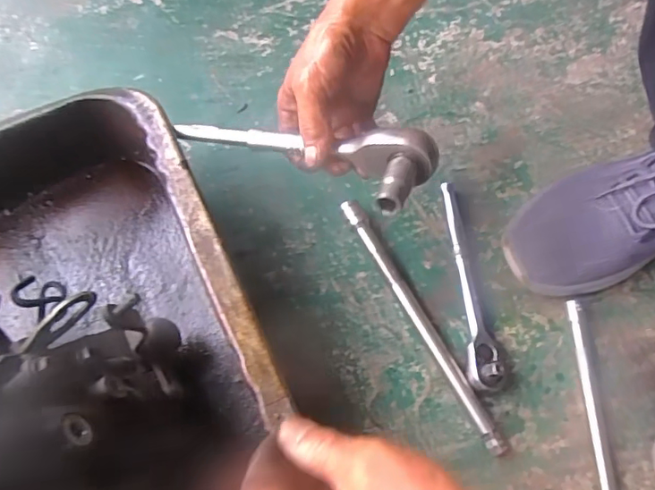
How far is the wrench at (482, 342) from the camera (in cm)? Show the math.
Edge pixels: (453, 188), (481, 392)
Physical size parallel to the image plane ≈ 18.5 cm
Size in pixels = √((481 − 453)² + (392 − 188)²) = 206 px
Focal length ≈ 530 px
Distance from the camera = focal length × physical size ÷ size in pixels = 530 × 18.5 ÷ 206 = 47.6 cm
